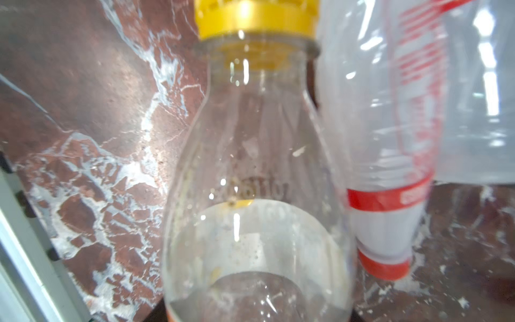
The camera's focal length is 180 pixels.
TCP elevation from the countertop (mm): 41
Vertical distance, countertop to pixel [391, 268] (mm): 32
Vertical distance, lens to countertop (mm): 123
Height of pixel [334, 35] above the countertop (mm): 41
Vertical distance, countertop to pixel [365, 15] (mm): 50
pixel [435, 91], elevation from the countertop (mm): 55
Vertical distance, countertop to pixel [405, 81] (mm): 55
